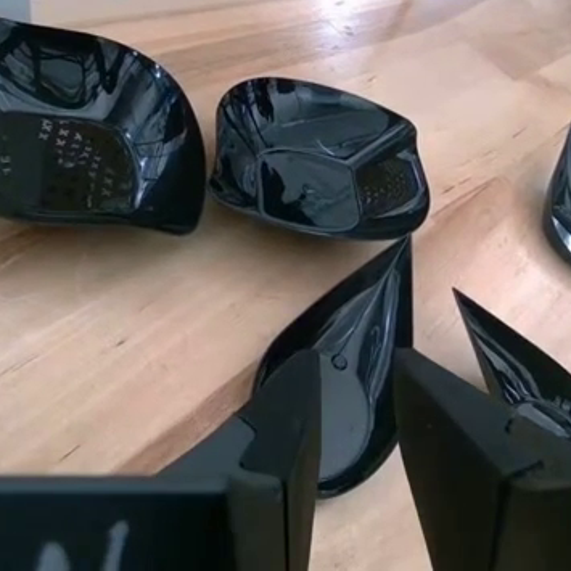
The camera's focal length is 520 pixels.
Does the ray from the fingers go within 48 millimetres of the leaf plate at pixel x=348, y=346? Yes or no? yes
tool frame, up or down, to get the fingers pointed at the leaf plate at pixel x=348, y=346 To aim directly at the leaf plate at pixel x=348, y=346, the end effector must shift, in its own frame, down.
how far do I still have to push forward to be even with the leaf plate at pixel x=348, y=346 Depth-wise, along the approach, the leaf plate at pixel x=348, y=346 lies in front of the fingers by 6.0 centimetres.
